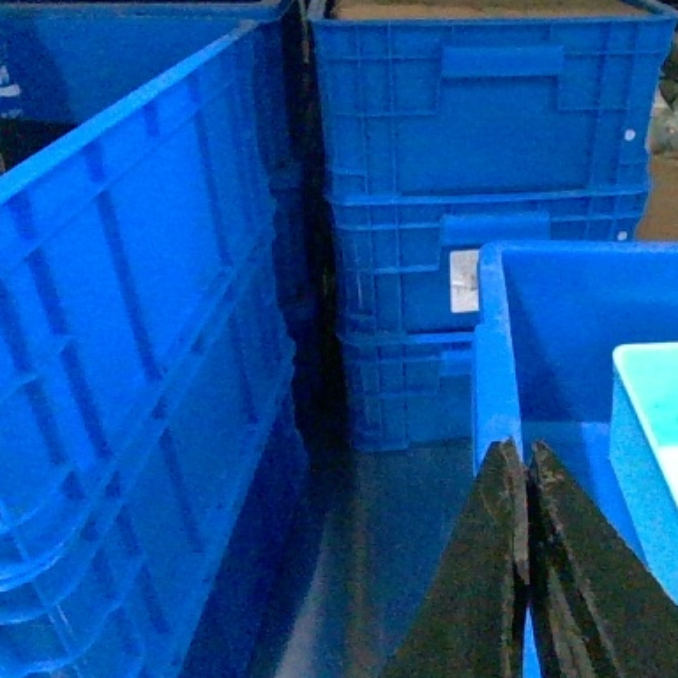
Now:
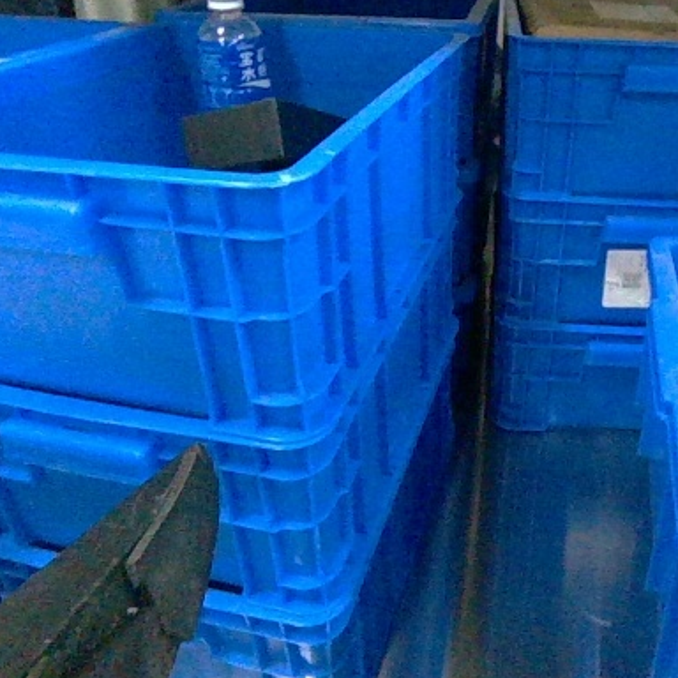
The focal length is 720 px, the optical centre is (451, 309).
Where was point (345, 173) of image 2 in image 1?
[33, 223]
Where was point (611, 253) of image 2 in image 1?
[454, 255]
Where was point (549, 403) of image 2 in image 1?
[409, 419]
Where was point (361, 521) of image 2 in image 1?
[159, 619]
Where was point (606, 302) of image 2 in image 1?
[455, 308]
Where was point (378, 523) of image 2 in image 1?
[189, 611]
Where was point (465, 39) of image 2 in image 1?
[252, 27]
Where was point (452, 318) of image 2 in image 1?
[286, 341]
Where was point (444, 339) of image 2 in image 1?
[275, 368]
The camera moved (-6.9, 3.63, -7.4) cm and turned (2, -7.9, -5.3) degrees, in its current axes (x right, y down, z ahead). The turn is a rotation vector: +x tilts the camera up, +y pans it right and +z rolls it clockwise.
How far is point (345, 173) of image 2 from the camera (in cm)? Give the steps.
In image 1: (33, 223)
Lens distortion: small
Without the rotation = (33, 223) rotated by (-2, 7.9, 5.3) degrees = (166, 222)
Disparity in x = 166 - 345 = -179 px
Pixels from centre = 166 - 451 = -285 px
Depth = (focal length * move right - pixels from centre * move ahead) / disparity = (720 * (-6.9) - (-285) * (-7.4)) / (-179) = (-4968 - 2109) / (-179) = -7077 / (-179) = 39.5 cm
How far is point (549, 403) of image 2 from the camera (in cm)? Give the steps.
In image 1: (409, 419)
Lens distortion: small
Without the rotation = (409, 419) rotated by (-2, 7.9, 5.3) degrees = (497, 445)
Disparity in x = 497 - 549 = -52 px
Pixels from centre = 497 - 451 = 46 px
Depth = (focal length * move right - pixels from centre * move ahead) / disparity = (720 * (-6.9) - 46 * (-7.4)) / (-52) = (-4968 - (-340.4)) / (-52) = -4627.6 / (-52) = 89.0 cm
